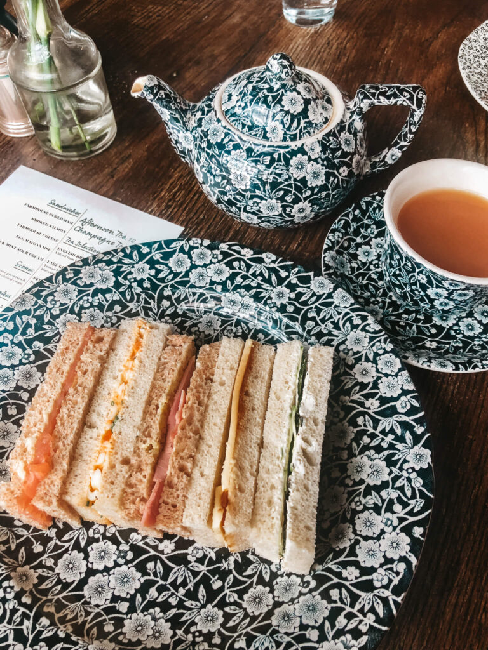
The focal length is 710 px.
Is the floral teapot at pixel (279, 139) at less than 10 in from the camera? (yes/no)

no

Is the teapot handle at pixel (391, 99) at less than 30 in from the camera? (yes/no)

yes

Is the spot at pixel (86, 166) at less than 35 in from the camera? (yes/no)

yes

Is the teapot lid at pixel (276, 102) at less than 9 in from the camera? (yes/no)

no

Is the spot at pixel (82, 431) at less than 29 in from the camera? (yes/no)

yes

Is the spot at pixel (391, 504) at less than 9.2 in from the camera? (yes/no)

no

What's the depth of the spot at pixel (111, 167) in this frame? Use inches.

25.1 in

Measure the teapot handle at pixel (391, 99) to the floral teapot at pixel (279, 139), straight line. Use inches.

3.5 in

